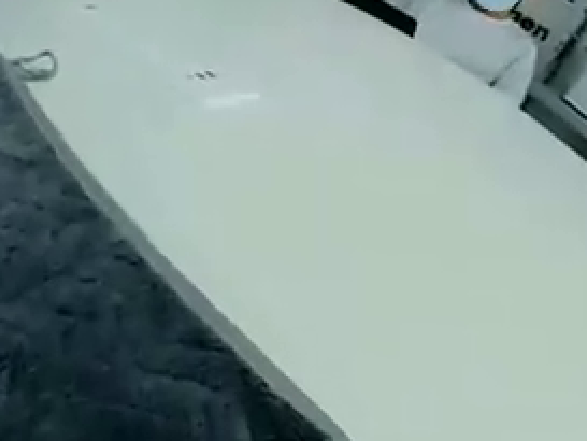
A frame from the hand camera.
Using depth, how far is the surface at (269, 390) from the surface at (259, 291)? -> ~5.5 centimetres
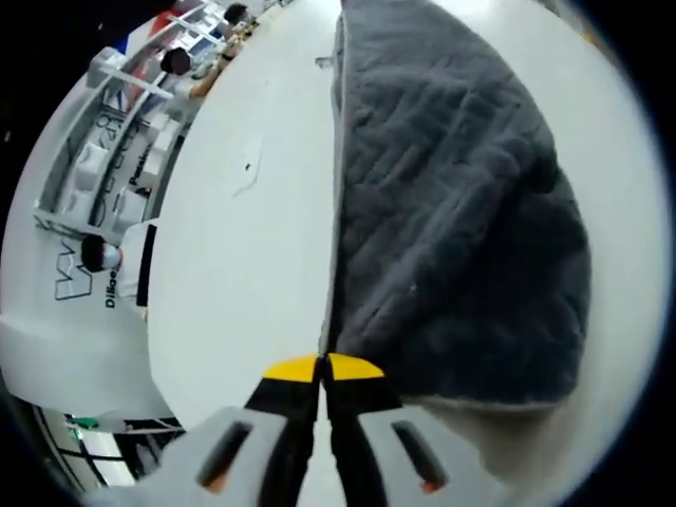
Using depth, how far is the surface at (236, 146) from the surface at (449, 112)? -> ~34.8 centimetres
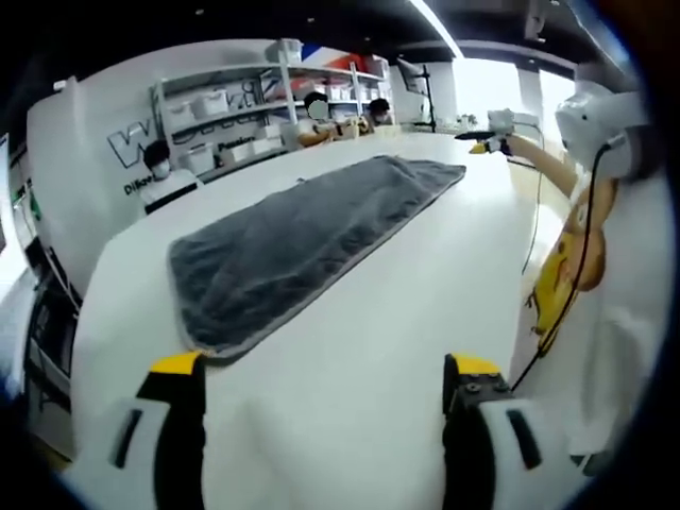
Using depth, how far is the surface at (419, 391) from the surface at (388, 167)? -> ~53.0 centimetres
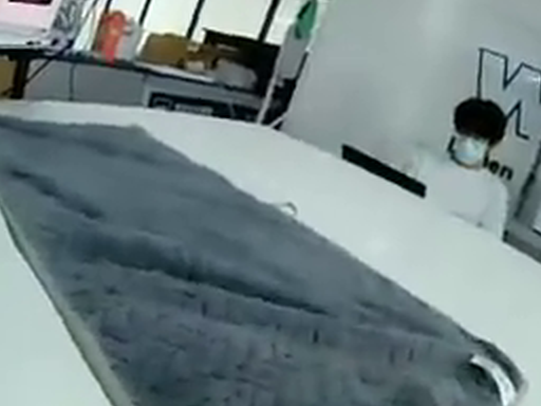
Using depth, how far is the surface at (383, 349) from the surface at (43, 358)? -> ~25.6 centimetres
